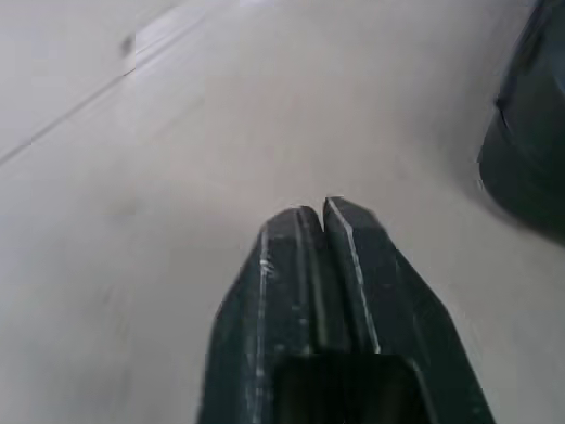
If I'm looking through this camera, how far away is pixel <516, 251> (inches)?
Around 5.5 in
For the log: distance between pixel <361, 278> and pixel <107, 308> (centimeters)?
Around 8.6 cm
